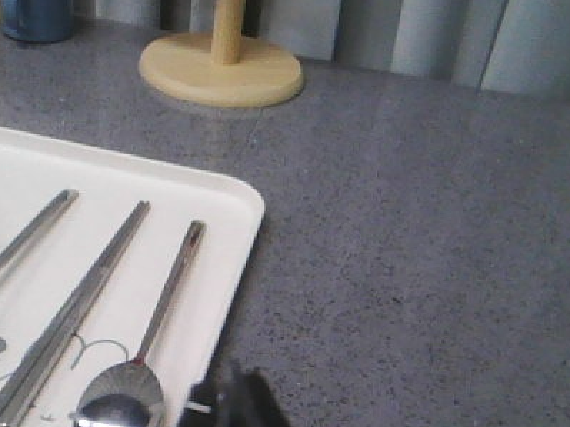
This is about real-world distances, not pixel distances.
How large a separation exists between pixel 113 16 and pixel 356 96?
26.6cm

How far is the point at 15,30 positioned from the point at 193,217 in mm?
326

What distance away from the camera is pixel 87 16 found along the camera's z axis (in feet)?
2.366

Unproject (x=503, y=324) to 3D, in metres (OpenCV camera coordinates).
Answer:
(0.119, 0.061, 0.397)

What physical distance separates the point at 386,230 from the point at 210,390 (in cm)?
36.2

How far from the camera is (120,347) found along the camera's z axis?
1.098ft

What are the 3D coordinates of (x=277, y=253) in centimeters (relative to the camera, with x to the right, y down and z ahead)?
(-0.4, 2.4, 42.2)

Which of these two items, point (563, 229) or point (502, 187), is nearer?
point (563, 229)

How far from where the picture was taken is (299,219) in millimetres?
458

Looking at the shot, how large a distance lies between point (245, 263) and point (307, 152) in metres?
0.172

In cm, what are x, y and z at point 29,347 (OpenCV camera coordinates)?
(-12.1, 6.4, 32.4)

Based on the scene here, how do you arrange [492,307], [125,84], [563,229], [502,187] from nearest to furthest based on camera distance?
[492,307] → [563,229] → [502,187] → [125,84]

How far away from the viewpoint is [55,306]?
350 mm

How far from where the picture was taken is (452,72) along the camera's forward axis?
0.712 meters

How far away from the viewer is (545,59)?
680mm

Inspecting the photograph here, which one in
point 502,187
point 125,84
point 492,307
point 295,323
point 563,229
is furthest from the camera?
point 125,84

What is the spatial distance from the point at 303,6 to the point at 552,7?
0.718ft

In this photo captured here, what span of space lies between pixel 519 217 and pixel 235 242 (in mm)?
205

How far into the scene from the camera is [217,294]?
0.377 m

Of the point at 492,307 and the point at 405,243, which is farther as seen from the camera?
the point at 405,243

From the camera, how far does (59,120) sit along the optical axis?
523 mm

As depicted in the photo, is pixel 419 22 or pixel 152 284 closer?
pixel 152 284

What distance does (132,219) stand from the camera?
421 millimetres
